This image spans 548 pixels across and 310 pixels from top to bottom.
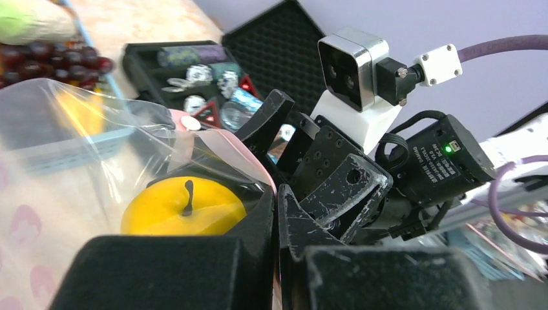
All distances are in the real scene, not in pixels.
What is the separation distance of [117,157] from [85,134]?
0.026 metres

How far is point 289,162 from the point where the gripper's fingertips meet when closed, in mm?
71

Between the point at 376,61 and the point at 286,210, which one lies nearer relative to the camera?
the point at 286,210

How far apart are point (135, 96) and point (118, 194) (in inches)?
14.69

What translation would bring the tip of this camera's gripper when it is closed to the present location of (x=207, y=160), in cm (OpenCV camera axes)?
(-4.0, -1.6, 0.9)

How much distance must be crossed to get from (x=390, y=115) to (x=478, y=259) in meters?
0.858

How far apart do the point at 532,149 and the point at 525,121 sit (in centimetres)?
10.1

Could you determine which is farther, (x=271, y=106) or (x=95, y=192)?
(x=271, y=106)

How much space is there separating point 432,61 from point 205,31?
26.08 inches

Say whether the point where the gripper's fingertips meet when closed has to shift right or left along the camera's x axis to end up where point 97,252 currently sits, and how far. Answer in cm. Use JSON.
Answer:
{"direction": "left", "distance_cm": 2.1}

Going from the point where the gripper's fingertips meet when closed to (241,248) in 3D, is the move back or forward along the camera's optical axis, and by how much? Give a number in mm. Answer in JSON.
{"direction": "back", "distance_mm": 114}

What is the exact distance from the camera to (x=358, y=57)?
0.153 m

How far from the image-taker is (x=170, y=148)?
164mm

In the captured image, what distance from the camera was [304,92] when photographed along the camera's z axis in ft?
2.066

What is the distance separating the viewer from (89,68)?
345 mm

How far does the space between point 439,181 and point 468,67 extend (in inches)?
19.62

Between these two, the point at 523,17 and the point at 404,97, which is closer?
the point at 404,97

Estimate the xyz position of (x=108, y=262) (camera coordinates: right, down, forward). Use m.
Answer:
(-0.020, 0.012, 0.032)

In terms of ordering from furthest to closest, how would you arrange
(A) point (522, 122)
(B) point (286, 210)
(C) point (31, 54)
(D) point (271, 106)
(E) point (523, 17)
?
(E) point (523, 17)
(A) point (522, 122)
(C) point (31, 54)
(D) point (271, 106)
(B) point (286, 210)

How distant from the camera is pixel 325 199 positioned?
14.4 centimetres

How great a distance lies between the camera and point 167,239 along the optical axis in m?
0.034

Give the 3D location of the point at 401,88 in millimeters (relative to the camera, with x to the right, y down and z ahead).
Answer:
(68, -37, 154)

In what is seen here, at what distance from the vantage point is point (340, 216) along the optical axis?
5.82 inches

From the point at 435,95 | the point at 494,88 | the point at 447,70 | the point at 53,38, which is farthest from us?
the point at 435,95

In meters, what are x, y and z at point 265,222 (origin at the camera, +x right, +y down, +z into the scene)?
(-0.004, 0.022, 0.093)

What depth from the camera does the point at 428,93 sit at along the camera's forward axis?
0.620m

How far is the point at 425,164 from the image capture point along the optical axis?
20.0cm
